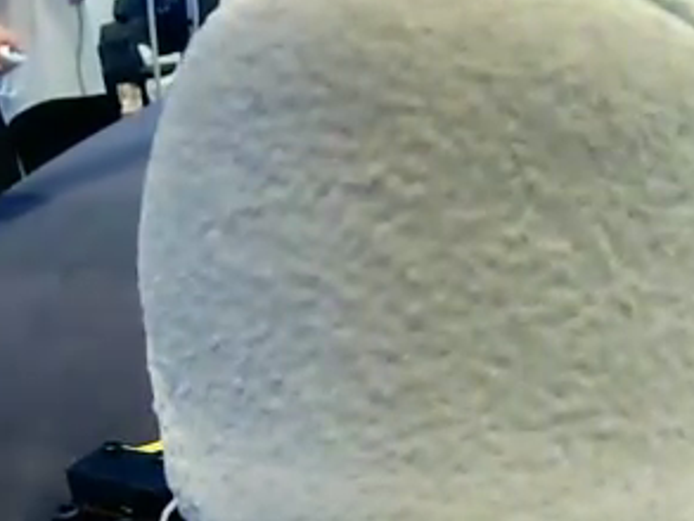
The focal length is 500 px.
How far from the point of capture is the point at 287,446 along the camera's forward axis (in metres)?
0.05

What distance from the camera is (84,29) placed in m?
1.08

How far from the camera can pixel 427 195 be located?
4.3cm

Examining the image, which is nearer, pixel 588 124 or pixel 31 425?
pixel 588 124

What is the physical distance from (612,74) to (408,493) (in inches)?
1.75

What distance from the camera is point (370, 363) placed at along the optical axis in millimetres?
45

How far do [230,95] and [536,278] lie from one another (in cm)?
3.4

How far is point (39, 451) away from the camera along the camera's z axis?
0.466 feet

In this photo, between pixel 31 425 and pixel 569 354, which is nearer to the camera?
pixel 569 354

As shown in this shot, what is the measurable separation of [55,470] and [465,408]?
0.15 m

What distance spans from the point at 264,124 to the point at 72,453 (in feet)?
0.49

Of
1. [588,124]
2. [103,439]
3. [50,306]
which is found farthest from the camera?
[50,306]

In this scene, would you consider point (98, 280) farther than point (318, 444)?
Yes

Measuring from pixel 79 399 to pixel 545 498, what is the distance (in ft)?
0.57

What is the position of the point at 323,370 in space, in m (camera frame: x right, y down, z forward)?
(-0.002, 0.010, 0.046)

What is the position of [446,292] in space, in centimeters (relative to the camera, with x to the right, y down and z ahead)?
(0.9, 0.3, 4.3)

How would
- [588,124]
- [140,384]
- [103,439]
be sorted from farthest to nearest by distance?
[140,384]
[103,439]
[588,124]

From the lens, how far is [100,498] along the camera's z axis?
0.235 ft

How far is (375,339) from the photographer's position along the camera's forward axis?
1.75 inches

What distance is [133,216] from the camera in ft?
1.04

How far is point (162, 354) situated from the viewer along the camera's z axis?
2.20 inches

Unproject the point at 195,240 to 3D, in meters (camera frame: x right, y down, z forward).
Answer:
(-0.016, -0.002, 0.050)

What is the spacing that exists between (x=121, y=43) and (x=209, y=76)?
12.831ft
